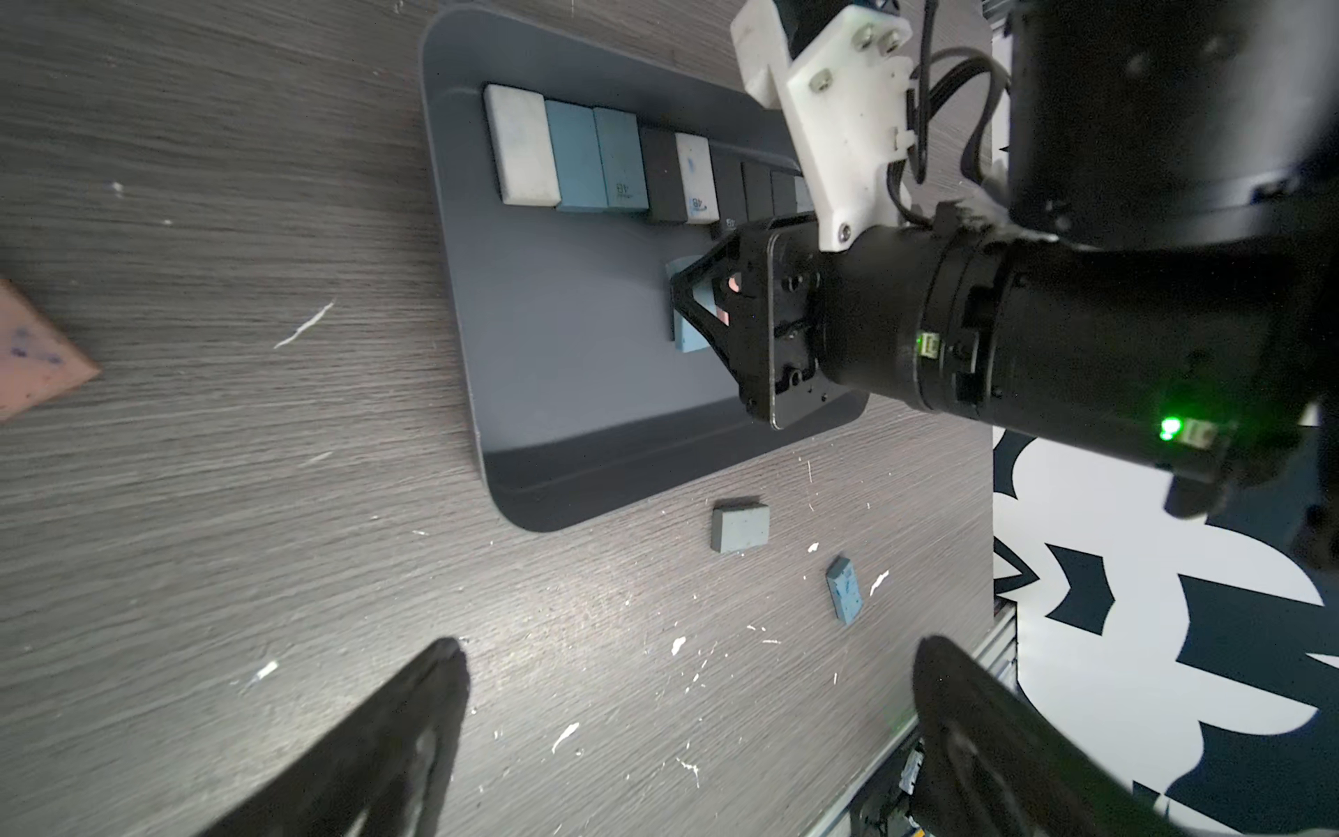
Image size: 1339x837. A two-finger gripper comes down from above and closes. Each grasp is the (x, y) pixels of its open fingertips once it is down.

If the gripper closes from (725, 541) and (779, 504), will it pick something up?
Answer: No

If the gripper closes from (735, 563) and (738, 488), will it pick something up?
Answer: Yes

